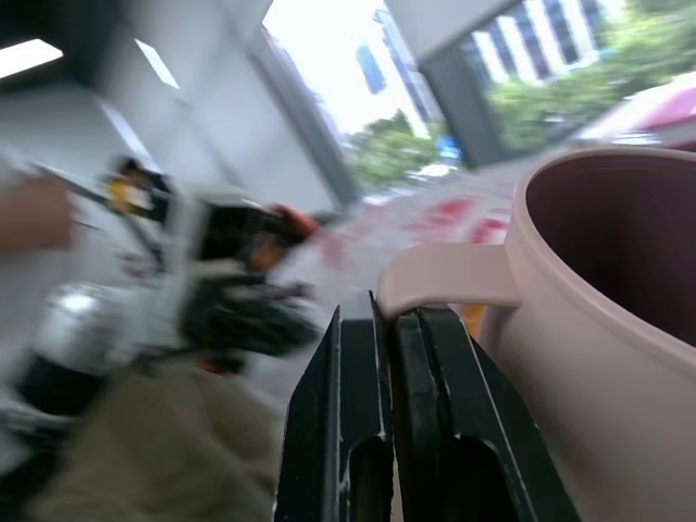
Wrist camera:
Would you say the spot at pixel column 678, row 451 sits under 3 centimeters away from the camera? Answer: No
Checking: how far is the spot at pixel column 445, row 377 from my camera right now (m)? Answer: 0.065 meters
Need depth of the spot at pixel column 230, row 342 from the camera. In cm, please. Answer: 26.5 centimeters
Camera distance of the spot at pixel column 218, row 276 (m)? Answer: 0.259 meters
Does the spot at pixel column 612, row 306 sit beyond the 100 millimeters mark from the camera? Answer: No
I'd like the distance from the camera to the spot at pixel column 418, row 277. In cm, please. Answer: 8.9 centimeters
